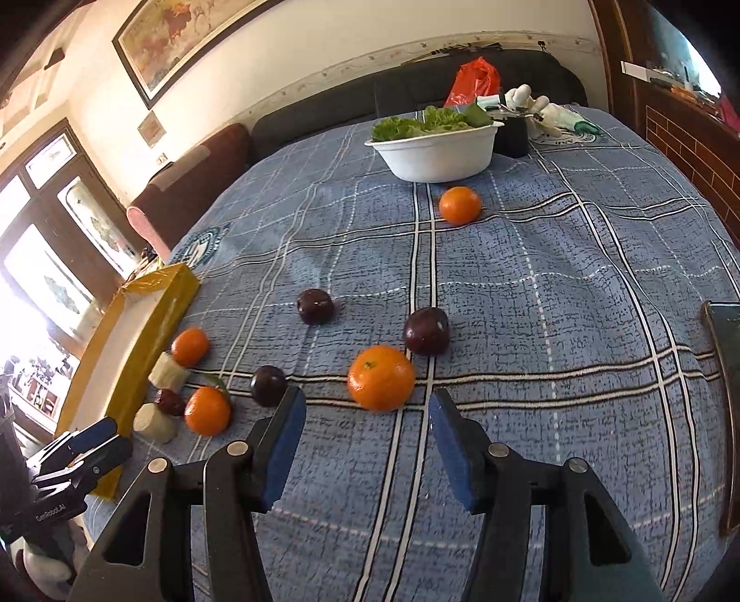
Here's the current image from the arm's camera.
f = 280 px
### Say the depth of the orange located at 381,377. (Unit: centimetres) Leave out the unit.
13.5

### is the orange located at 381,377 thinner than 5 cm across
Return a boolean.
true

